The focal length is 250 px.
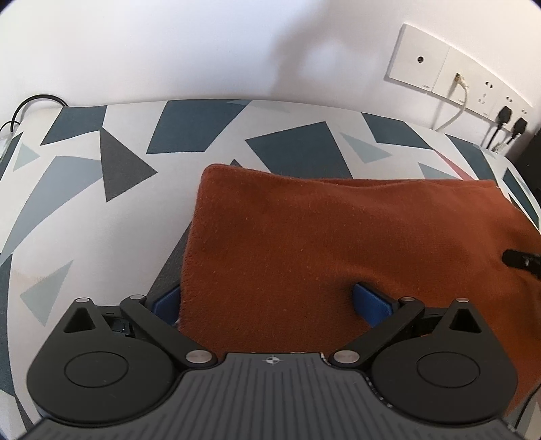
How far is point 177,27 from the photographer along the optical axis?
0.218m

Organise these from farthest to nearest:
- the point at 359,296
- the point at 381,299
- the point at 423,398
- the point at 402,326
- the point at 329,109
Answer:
the point at 329,109
the point at 359,296
the point at 381,299
the point at 402,326
the point at 423,398

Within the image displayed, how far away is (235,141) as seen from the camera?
0.247 m

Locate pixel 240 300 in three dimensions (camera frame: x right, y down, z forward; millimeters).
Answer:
(-17, 41, 128)

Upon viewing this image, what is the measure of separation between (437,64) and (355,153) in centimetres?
21.9

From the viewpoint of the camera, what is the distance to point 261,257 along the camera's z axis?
5.63 inches

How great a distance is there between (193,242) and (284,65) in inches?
10.26

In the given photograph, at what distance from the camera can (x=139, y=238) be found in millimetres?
171

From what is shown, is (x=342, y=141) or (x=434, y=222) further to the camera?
(x=342, y=141)

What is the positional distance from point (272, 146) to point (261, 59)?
128mm

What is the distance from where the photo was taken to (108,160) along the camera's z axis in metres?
0.214

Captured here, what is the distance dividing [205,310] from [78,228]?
142mm

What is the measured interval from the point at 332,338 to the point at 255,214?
86mm

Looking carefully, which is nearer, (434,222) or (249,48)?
(434,222)

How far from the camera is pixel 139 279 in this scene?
15.3cm

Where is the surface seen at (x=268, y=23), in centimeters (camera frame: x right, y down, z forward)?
(-0.3, -23.4, 22.9)

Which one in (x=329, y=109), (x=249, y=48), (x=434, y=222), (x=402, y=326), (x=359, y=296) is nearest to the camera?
(x=402, y=326)

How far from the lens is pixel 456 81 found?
0.273 m

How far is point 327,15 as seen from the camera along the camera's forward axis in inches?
8.72

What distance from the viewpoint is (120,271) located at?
154mm

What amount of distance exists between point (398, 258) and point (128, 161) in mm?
251

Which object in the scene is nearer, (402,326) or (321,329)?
(402,326)

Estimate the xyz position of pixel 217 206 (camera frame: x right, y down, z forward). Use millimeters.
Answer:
(-32, -9, 147)
